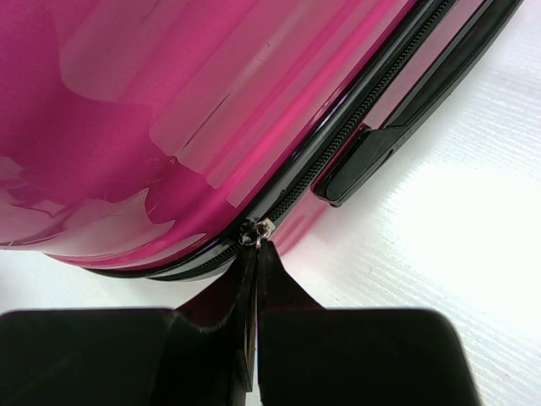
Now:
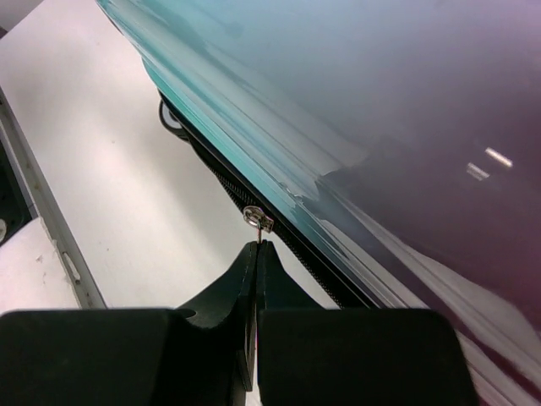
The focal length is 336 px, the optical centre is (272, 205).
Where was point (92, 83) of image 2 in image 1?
out of view
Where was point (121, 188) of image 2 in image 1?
out of view
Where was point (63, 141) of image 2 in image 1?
out of view
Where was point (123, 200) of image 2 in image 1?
out of view
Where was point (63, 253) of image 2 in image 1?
out of view
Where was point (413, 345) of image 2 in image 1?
on the gripper
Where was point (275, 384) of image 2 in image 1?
on the gripper
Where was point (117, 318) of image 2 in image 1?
on the gripper
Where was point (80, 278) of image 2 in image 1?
out of view
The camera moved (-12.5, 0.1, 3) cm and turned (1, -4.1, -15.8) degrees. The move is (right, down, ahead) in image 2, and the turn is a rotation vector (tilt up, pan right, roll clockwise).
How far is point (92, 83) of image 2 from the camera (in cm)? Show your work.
Match in image 1: out of view, so can't triangulate
Estimated depth ≈ 40.6 cm
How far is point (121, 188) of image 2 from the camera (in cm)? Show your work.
Match in image 1: out of view, so can't triangulate
Estimated depth ≈ 33.8 cm
